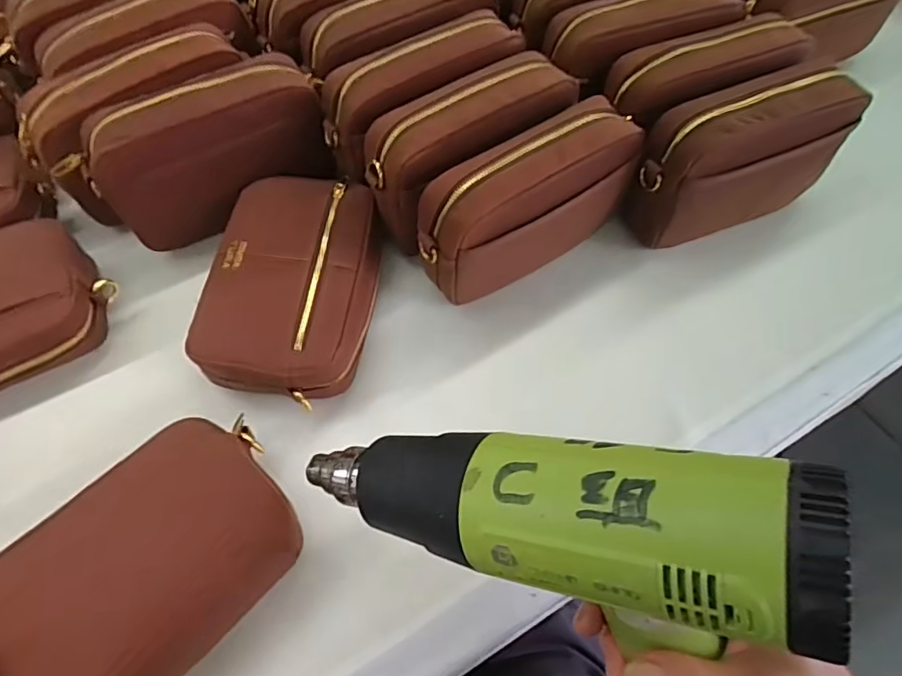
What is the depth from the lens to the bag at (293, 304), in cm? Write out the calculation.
Opposite edges: (314, 178), (261, 392)
True size across the view ≈ 18.7 cm
Size in pixels = √((314 - 261)² + (392 - 178)²) = 220 px
Focal length ≈ 550 px
Depth = focal length × true size / size in pixels = 550 × 18.7 / 220 = 46.8 cm
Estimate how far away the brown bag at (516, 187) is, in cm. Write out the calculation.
Opposite edges: (421, 257), (643, 142)
True size across the view ≈ 21.0 cm
Size in pixels = √((643 - 421)² + (257 - 142)²) = 250 px
Depth = focal length × true size / size in pixels = 550 × 21.0 / 250 = 46.2 cm
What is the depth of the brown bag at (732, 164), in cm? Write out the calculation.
Opposite edges: (628, 192), (865, 111)
True size across the view ≈ 21.7 cm
Size in pixels = √((865 - 628)² + (192 - 111)²) = 250 px
Depth = focal length × true size / size in pixels = 550 × 21.7 / 250 = 47.7 cm
